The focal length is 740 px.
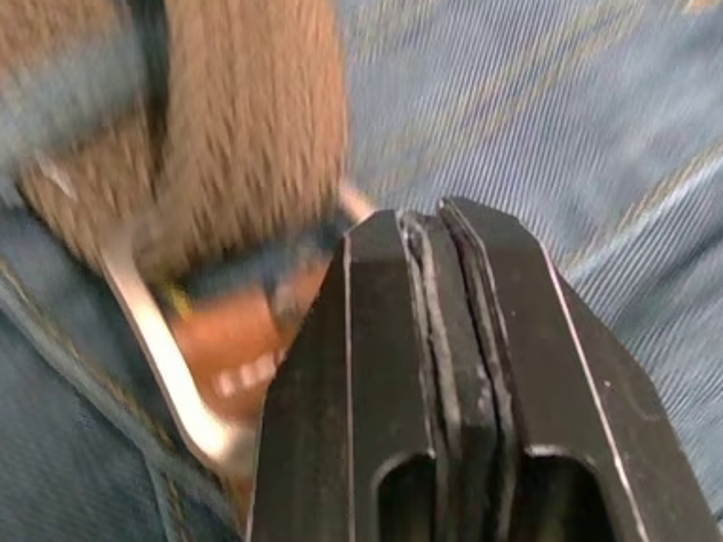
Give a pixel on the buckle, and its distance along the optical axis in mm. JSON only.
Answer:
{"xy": [195, 359], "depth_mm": 104}

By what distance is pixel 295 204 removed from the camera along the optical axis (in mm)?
109

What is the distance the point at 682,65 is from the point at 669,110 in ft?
0.049

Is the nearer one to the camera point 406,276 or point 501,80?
point 406,276

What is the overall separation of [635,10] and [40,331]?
0.146 meters

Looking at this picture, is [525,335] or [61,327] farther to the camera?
[61,327]

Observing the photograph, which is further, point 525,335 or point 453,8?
point 453,8

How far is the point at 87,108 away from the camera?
0.370 ft

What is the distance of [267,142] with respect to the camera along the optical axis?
10.6 centimetres

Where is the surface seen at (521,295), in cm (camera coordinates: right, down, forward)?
(1.5, 0.2, 7.0)

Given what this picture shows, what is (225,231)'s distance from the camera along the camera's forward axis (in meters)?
0.107

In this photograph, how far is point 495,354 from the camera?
66mm

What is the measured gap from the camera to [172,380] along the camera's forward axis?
10.4 centimetres

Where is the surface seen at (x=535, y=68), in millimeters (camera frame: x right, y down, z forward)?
(38, -45, 160)

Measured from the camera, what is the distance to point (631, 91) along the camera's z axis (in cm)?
15.9

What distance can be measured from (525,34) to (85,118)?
100 mm

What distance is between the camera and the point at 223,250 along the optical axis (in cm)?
10.9
